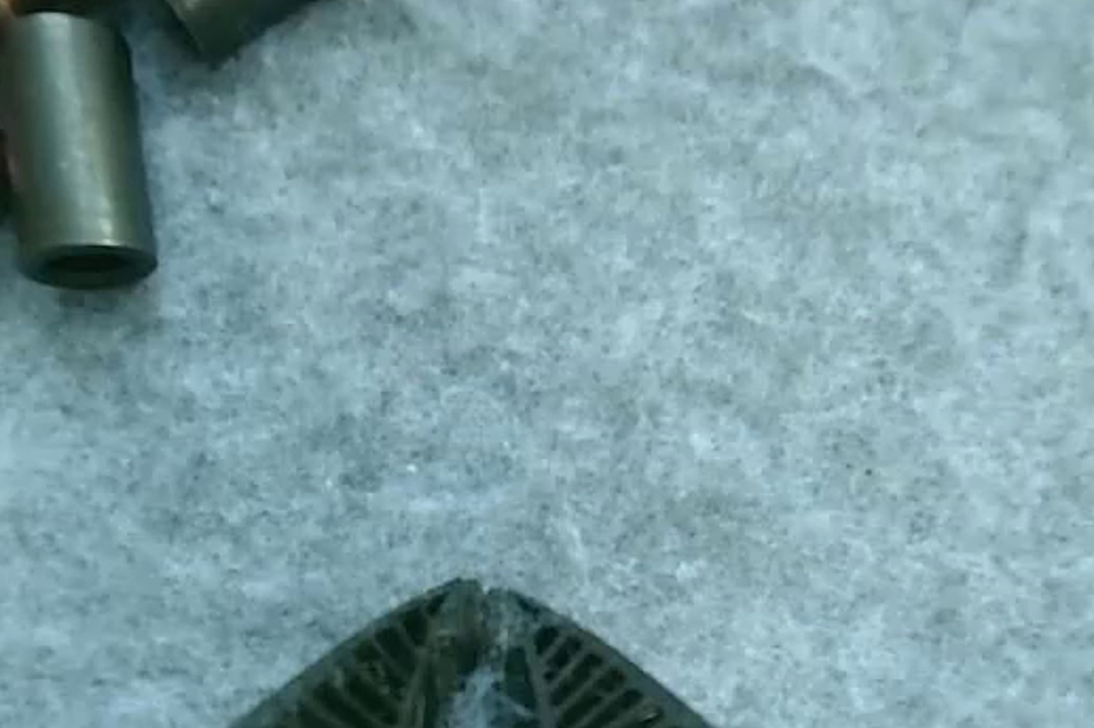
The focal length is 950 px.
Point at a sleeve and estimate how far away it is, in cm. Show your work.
Location: (77, 149)
Endpoints: (57, 12), (90, 288)
Size in the image = sqrt((90 - 57)**2 + (288 - 12)**2) = 278 px
True size ~ 3.8 cm
Distance from the camera = focal length * true size / size in the image = 950 * 3.8 / 278 = 13.0 cm
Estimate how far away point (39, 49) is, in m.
0.13
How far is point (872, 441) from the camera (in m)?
0.14
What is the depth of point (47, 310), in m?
0.14
